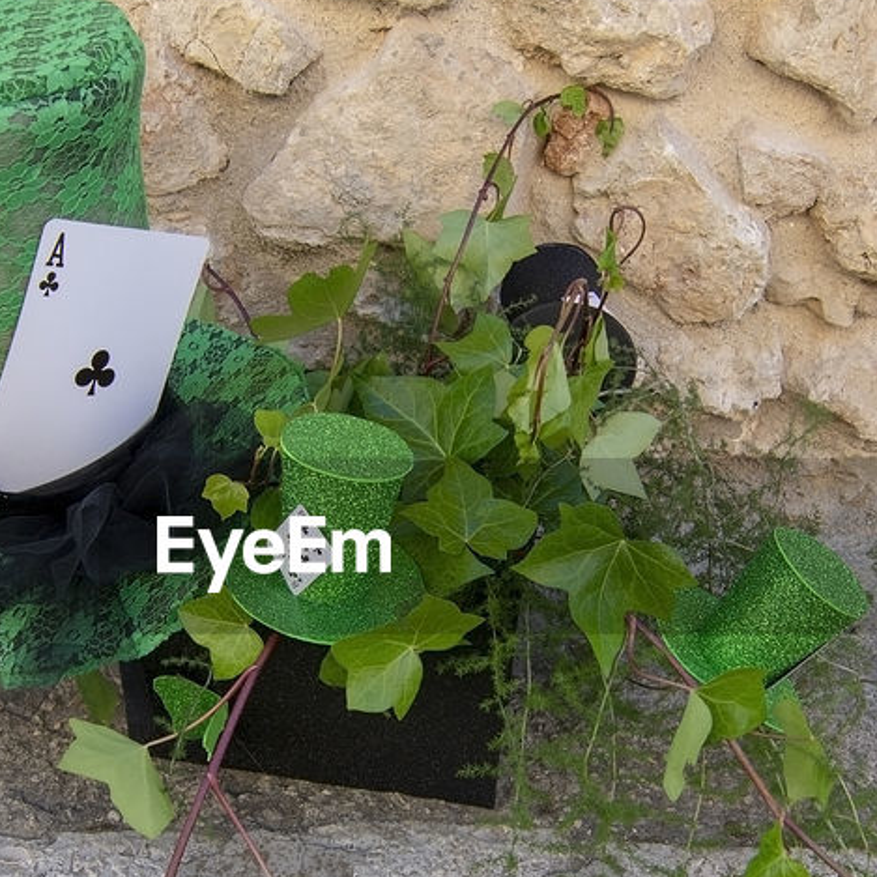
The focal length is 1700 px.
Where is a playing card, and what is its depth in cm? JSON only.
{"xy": [85, 350], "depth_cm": 57.6}
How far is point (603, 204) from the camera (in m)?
0.82
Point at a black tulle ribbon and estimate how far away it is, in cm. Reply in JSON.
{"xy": [85, 505], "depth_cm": 59.5}
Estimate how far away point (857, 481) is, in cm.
93.8
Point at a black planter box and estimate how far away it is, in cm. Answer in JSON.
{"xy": [341, 735], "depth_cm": 70.7}
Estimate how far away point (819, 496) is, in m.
0.94
